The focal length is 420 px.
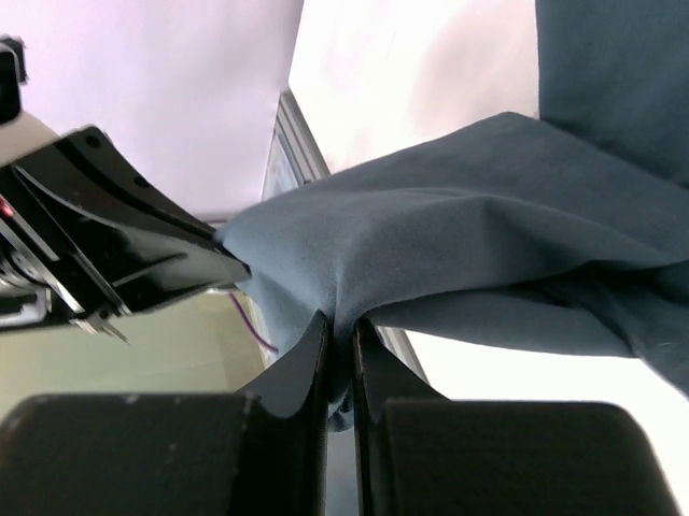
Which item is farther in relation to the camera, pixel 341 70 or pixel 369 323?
pixel 341 70

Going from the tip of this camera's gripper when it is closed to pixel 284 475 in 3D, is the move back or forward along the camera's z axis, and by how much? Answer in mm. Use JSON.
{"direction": "back", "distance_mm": 105}

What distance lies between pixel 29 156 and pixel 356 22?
0.362 metres

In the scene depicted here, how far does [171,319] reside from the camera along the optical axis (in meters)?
1.761

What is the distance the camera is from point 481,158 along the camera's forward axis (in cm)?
21.1

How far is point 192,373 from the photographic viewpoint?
1.734m

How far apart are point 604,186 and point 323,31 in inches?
18.03

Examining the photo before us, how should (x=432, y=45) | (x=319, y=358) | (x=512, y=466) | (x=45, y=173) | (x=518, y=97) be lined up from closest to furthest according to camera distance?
(x=512, y=466)
(x=319, y=358)
(x=45, y=173)
(x=518, y=97)
(x=432, y=45)

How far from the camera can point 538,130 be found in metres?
0.217

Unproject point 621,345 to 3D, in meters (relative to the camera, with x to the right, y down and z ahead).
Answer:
(0.124, 0.039, 0.186)

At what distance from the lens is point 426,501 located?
3.0 cm

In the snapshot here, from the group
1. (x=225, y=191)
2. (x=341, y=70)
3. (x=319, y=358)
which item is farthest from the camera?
(x=225, y=191)

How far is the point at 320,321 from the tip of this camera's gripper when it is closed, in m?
0.027

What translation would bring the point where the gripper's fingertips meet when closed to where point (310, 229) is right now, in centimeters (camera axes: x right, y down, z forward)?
(-1.2, -2.8, 1.0)

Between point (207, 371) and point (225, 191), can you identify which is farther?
point (207, 371)

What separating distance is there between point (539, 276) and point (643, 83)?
0.321 ft

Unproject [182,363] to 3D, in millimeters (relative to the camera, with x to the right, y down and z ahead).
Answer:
(-672, 431, 1728)

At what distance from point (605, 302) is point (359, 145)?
34.8 centimetres

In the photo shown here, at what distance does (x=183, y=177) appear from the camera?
0.763 m

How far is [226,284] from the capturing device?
24.3cm

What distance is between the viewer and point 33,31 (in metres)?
0.510

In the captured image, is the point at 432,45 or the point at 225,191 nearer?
the point at 432,45

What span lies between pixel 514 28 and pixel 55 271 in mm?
316

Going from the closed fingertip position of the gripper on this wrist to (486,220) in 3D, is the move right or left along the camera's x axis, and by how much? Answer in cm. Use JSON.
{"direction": "right", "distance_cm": 5.2}

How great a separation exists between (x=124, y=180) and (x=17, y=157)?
4.8 cm

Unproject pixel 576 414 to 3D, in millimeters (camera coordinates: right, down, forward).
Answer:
(19, 13, 33)

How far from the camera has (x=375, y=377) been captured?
0.274 feet
